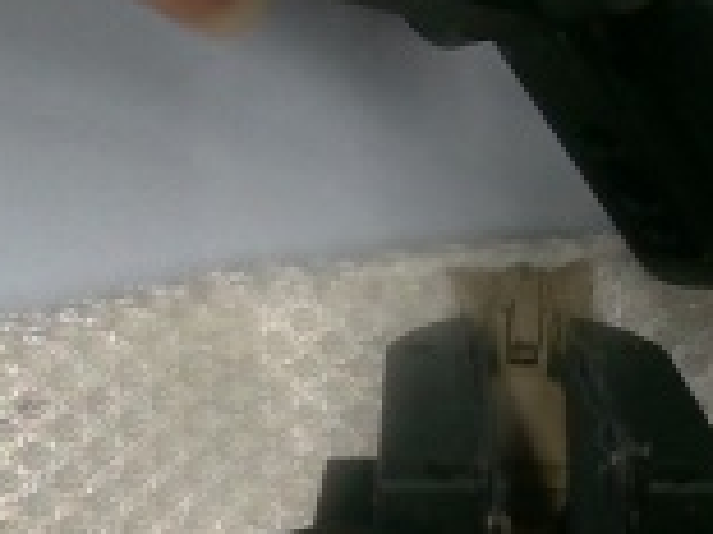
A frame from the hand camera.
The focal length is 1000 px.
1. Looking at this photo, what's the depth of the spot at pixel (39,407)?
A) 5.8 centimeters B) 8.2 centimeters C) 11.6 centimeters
C
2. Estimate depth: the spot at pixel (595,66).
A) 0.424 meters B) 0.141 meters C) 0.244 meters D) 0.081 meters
D
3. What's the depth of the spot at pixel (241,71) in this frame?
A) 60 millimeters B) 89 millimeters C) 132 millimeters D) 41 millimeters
C
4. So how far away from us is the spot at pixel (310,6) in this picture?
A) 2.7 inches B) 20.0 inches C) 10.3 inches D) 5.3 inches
D
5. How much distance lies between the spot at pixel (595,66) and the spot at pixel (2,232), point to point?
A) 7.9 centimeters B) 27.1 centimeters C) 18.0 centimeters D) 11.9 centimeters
A
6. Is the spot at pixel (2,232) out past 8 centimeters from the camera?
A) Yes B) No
A
